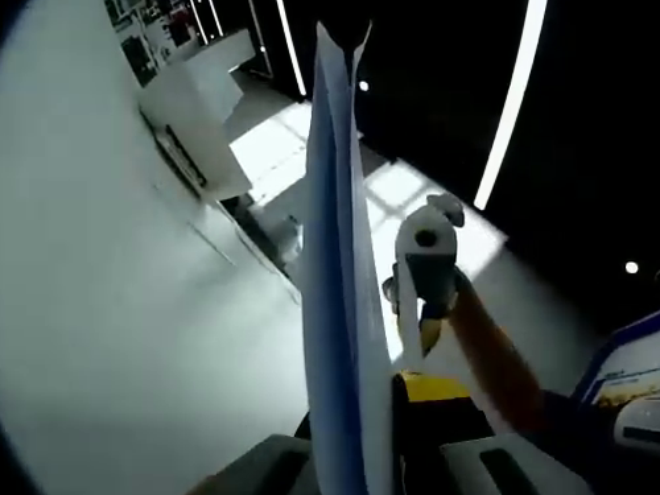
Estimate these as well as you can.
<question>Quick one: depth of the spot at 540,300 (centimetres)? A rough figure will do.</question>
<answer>216</answer>
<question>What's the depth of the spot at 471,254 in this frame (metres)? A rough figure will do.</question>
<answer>2.59</answer>
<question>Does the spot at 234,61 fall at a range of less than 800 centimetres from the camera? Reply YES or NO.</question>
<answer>YES.</answer>
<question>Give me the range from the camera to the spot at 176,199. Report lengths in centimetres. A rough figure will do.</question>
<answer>44</answer>
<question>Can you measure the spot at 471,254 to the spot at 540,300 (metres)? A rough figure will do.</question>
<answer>0.90</answer>
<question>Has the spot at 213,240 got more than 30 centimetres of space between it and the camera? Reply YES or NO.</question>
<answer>YES.</answer>
